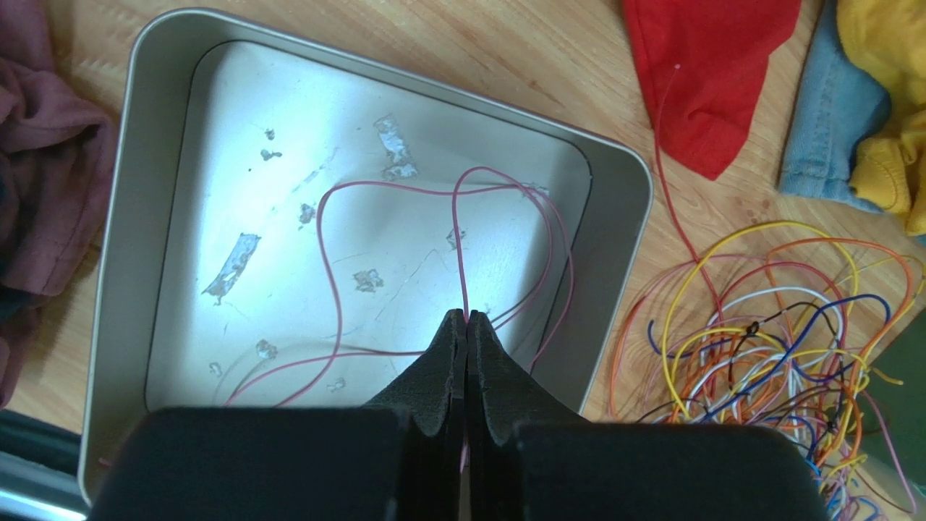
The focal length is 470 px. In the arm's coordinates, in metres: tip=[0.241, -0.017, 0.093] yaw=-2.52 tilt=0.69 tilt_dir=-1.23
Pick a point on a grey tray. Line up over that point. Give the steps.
Grey tray: at (268, 118)
Going straight down, the gripper lands at: (429, 266)
Error right in the image ≈ -0.069 m
Error up in the image ≈ 0.068 m
Image right, in the arm's axes = (cos(yaw), sin(yaw)) = (cos(-2.52), sin(-2.52)) = (-0.813, -0.582)
Image up, in the arm's axes = (-sin(yaw), cos(yaw)) = (0.582, -0.813)
Move = error right · image right + error up · image up = -0.069 · (-0.813, -0.582) + 0.068 · (0.582, -0.813) = (0.096, -0.015) m
New position = tip + move = (0.241, -0.017) + (0.096, -0.015) = (0.337, -0.032) m
Length of the move = √(0.096² + (-0.015)²) = 0.097 m
Lined up to begin with (within 0.02 m)? 0.097 ≥ 0.02, so no
